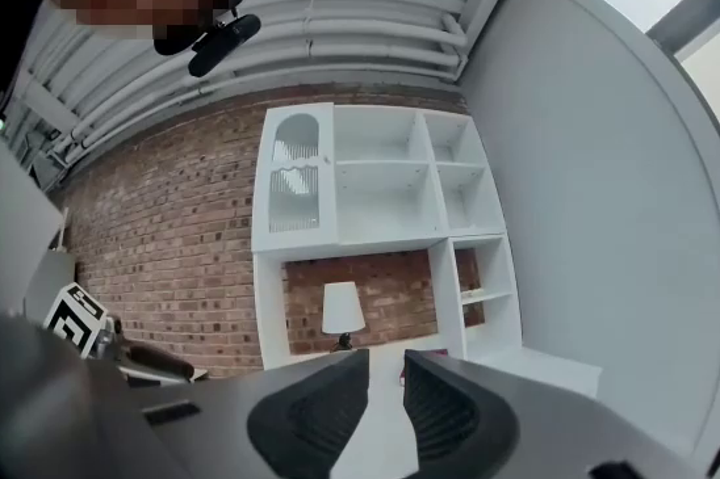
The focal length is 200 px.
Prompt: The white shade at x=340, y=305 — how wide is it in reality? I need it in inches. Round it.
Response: 5 in

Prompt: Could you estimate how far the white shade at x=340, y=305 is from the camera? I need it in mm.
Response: 673 mm

